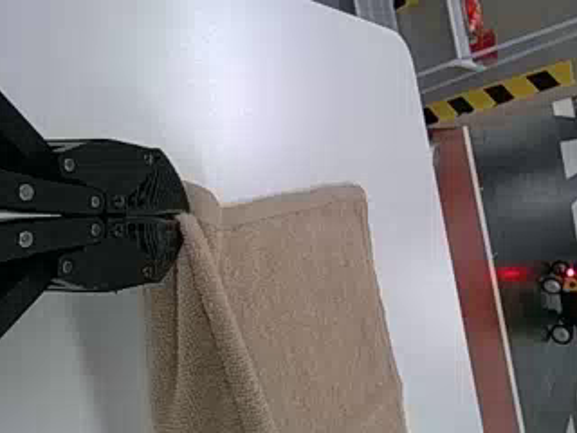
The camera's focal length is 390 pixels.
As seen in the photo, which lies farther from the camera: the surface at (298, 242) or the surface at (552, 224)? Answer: the surface at (552, 224)
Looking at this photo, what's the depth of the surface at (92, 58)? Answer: 0.222 m
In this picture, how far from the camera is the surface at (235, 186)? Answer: 0.276 m
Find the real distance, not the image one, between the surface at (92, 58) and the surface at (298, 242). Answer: 0.176 m
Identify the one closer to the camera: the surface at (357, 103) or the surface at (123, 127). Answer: the surface at (123, 127)
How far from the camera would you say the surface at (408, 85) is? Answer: 0.463 m
